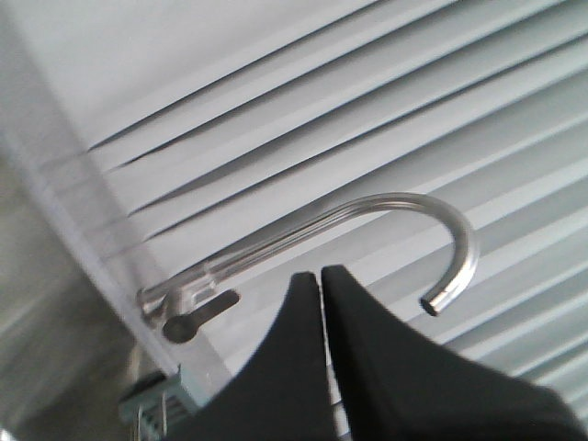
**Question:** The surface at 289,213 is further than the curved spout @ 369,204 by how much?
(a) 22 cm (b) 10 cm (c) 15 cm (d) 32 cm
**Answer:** c

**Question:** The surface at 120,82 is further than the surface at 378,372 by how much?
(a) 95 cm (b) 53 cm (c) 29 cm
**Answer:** b

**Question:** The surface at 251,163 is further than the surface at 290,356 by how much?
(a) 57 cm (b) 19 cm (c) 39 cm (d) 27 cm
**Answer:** a

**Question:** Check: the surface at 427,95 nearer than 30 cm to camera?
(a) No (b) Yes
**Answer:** a

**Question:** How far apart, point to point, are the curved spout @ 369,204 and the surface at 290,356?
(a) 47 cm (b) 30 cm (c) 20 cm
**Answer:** a

